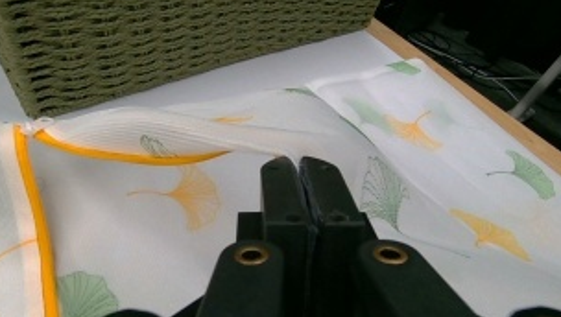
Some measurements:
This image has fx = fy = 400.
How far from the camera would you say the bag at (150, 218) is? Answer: Somewhere near 9.8 in.
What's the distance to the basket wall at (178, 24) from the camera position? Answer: It's about 12.2 in away.
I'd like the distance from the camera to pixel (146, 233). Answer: About 9.5 in.
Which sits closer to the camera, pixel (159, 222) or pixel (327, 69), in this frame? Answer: Pixel (159, 222) sits closer.
